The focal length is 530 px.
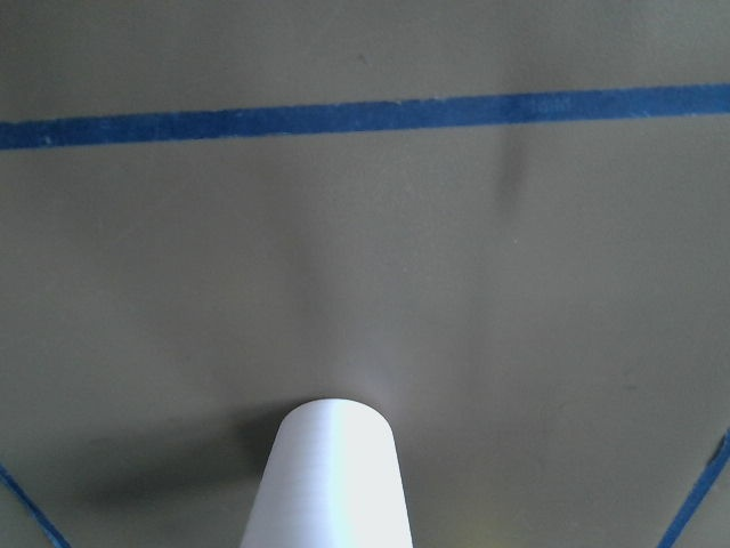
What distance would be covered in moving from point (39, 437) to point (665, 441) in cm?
33.0

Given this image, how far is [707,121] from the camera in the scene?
170mm

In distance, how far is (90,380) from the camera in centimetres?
25.1

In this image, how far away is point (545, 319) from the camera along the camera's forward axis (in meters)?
0.22

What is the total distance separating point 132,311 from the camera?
223 mm

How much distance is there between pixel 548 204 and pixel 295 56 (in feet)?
0.33

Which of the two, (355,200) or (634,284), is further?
(634,284)

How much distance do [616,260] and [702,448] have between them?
14.7 centimetres

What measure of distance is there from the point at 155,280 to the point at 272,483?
0.321 ft

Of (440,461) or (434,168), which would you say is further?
(440,461)

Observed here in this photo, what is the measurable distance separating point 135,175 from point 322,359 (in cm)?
11.0

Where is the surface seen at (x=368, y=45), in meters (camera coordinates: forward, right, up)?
(0.157, 0.001, 0.068)

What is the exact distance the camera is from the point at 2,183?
0.19 meters

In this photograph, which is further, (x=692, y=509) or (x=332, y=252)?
(x=692, y=509)

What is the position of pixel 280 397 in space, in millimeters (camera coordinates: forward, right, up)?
(257, -42, -61)

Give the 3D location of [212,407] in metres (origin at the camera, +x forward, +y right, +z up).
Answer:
(0.262, -0.076, -0.067)

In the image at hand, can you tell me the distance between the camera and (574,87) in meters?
0.16

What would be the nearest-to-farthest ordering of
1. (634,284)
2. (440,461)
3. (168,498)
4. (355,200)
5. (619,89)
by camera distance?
(619,89)
(355,200)
(634,284)
(440,461)
(168,498)

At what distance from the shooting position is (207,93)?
6.55 inches

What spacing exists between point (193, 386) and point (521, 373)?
155 mm

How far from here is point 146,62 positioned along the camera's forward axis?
16.1cm

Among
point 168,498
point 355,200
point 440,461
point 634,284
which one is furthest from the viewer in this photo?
point 168,498

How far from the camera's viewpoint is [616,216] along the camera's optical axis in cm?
19.2
